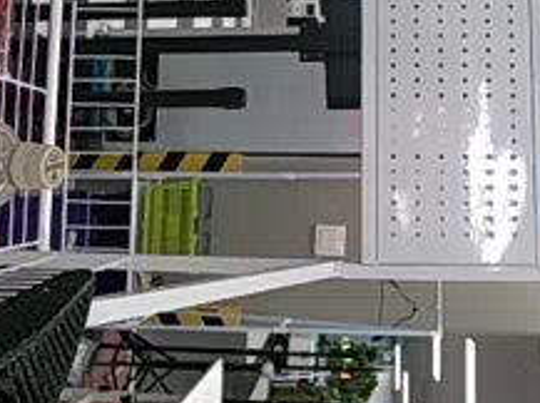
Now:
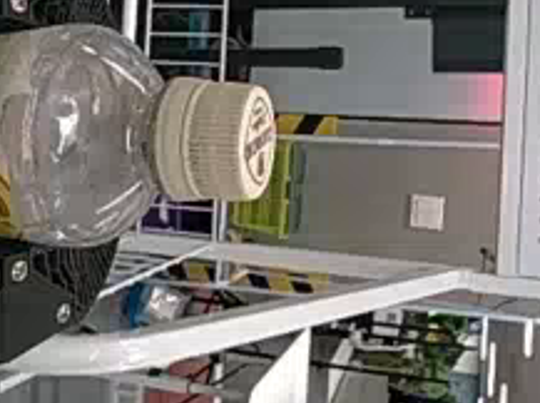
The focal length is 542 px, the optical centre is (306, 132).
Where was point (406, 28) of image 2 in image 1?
[302, 70]
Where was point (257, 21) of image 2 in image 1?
[162, 65]
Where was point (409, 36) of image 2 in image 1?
[304, 77]
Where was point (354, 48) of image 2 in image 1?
[255, 89]
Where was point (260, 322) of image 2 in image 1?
[174, 295]
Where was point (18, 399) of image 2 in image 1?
out of view
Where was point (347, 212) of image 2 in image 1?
[255, 245]
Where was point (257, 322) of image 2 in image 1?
[172, 295]
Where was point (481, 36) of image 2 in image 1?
hidden
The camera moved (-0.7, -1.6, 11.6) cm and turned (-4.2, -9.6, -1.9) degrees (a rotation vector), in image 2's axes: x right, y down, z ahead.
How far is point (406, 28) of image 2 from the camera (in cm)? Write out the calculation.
In image 1: (302, 70)
Lens distortion: small
With the camera's turn undone = (302, 70) rotated by (4.2, 9.6, 1.9) degrees = (397, 30)
Disparity in x = 397 − 406 = -9 px, too small to triangulate
Depth by eye ≈ 216.5 cm
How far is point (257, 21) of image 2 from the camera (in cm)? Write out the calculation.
In image 1: (162, 65)
Lens distortion: small
With the camera's turn undone = (162, 65) rotated by (4.2, 9.6, 1.9) degrees = (258, 24)
Disparity in y = 24 − 21 = 3 px, too small to triangulate
Depth by eye ≈ 235.4 cm
